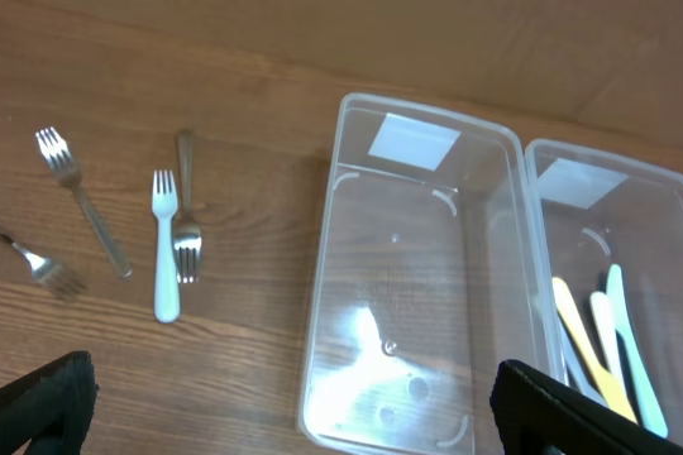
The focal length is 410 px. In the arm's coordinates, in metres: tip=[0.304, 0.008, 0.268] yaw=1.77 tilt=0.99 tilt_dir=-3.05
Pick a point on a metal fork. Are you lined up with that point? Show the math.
Metal fork: pixel (186, 226)
Spot straight below the gripper: (238, 438)
Gap right in the image ≈ -0.066 m
Gap up in the image ≈ 0.190 m
Image right, in the arm's axes = (cos(yaw), sin(yaw)) = (cos(1.77), sin(1.77)) = (-0.198, 0.980)
Image up, in the arm's axes = (-sin(yaw), cos(yaw)) = (-0.980, -0.198)
Move = gap right × image right + gap up × image up = -0.066 × (-0.198, 0.980) + 0.190 × (-0.980, -0.198) = (-0.173, -0.102) m
Target = tip + move = (0.304, 0.008) + (-0.173, -0.102) = (0.131, -0.094) m
Length of the move = √((-0.173)² + (-0.102)²) = 0.201 m
Lined up (within 0.02 m)? 0.201 ≥ 0.02, so no
